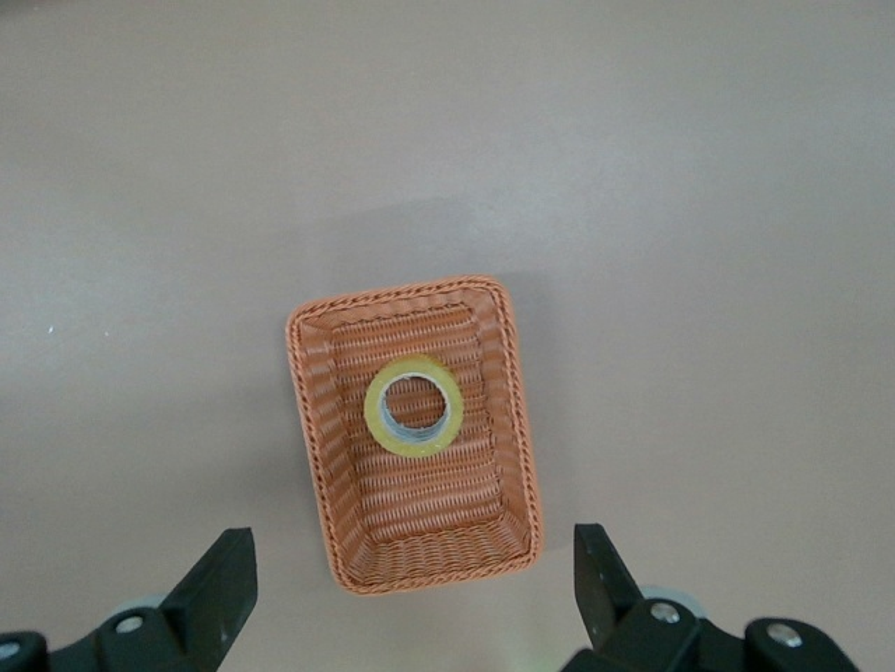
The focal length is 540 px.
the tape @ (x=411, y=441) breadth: 0.112 m
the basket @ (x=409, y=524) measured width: 0.245 m
